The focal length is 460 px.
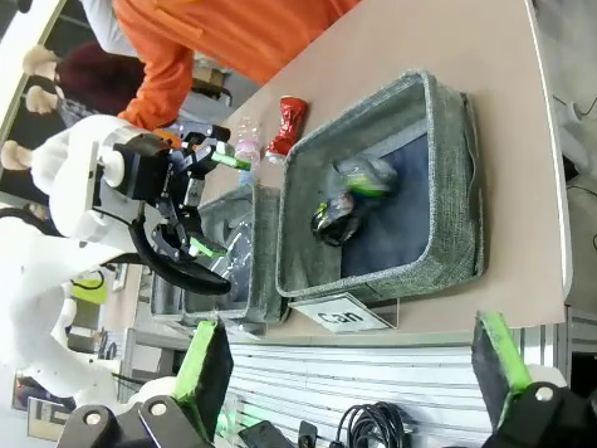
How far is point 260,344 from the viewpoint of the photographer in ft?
3.41

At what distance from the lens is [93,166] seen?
1.400ft

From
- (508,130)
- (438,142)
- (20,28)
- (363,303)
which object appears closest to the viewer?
(438,142)

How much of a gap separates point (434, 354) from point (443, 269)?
0.966 ft

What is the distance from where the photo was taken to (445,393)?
59.0 centimetres

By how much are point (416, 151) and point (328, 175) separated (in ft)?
0.53

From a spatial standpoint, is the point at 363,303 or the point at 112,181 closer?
the point at 112,181

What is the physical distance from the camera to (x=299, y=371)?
2.937ft

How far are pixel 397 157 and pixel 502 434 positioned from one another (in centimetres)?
49.5

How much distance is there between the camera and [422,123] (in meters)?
0.53

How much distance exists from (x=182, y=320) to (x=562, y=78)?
1349 mm

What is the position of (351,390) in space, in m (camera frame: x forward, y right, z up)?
(0.756, 0.088, -0.291)

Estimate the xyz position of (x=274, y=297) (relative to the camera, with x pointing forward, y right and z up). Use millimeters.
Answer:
(690, -37, -112)

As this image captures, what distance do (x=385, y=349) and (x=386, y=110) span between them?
38.5 centimetres

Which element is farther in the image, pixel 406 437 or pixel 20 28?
pixel 20 28

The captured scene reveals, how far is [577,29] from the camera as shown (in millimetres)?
1234

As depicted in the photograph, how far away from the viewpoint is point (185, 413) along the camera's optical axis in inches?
4.05

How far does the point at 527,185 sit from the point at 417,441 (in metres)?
0.41

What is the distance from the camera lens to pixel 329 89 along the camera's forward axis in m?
0.72

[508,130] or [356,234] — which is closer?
[508,130]

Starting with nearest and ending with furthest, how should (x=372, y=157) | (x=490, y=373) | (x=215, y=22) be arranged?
(x=490, y=373)
(x=372, y=157)
(x=215, y=22)

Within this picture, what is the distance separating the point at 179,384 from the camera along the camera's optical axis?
0.378 ft

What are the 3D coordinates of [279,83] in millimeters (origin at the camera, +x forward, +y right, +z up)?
(894, -41, 283)
